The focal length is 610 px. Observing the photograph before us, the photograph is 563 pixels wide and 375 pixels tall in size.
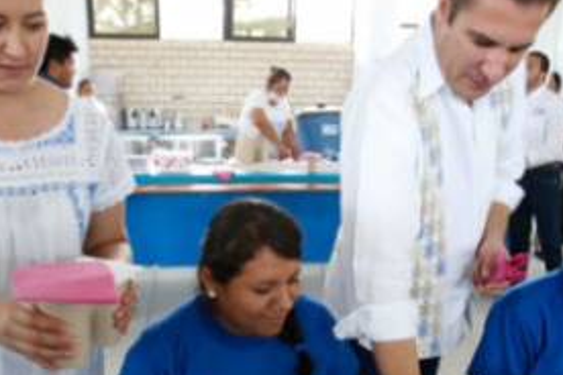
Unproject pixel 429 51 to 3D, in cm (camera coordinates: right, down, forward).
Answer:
(28, -25, 118)

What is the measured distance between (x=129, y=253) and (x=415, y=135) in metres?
0.59

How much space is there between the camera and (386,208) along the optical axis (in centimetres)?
108

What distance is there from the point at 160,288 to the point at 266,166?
4.06 ft

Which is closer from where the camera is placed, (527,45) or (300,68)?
(527,45)

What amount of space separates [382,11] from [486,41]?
296 inches

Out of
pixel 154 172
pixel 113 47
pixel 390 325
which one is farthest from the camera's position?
pixel 113 47

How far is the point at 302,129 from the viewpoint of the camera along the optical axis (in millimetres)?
5385

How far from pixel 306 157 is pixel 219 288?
146 inches

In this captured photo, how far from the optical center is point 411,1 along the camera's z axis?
908 centimetres

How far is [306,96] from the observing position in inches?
349

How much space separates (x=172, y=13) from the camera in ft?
27.8

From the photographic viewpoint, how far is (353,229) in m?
1.22

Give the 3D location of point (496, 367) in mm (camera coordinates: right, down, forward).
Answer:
(477, 401, 1291)

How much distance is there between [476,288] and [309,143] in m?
3.97

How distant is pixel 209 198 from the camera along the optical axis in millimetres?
4100

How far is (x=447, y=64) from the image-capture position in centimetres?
114

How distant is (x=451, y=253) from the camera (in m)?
1.31

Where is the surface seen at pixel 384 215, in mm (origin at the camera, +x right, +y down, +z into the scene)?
(184, 53, 1080)

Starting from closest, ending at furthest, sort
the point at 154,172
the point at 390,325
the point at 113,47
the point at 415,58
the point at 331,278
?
1. the point at 390,325
2. the point at 415,58
3. the point at 331,278
4. the point at 154,172
5. the point at 113,47

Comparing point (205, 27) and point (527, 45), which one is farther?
point (205, 27)

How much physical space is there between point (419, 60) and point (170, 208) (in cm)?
309
